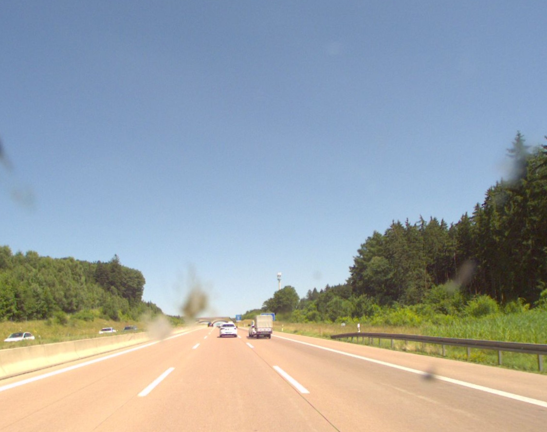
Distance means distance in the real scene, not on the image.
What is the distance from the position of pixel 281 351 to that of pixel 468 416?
51.2 ft

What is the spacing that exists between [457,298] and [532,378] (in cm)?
6953

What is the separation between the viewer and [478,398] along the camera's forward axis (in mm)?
8827

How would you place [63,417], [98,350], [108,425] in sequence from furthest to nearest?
[98,350] → [63,417] → [108,425]

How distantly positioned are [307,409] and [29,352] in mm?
11208

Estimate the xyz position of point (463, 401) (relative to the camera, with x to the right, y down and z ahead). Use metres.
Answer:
(3.39, 3.32, 8.48)

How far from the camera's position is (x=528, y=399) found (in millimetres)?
8634

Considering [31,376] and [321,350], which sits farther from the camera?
[321,350]

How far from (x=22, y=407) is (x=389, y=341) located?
893 inches

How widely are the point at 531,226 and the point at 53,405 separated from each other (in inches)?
3253

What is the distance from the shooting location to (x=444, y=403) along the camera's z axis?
27.1 feet

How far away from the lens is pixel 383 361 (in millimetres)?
16525

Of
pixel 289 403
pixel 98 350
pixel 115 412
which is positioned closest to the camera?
pixel 115 412

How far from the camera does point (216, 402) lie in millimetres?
8215

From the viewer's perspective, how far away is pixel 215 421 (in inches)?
261

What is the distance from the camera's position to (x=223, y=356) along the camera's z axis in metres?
19.3

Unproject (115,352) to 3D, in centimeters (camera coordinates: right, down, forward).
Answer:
(-804, 674, 2226)

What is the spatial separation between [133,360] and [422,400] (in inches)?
483

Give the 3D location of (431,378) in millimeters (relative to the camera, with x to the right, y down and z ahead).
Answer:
(3904, 4035, 11791)

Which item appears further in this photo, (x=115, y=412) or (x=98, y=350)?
(x=98, y=350)

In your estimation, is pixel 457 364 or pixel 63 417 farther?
pixel 457 364

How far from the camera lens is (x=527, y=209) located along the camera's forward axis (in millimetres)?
76343

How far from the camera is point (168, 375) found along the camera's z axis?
12341mm
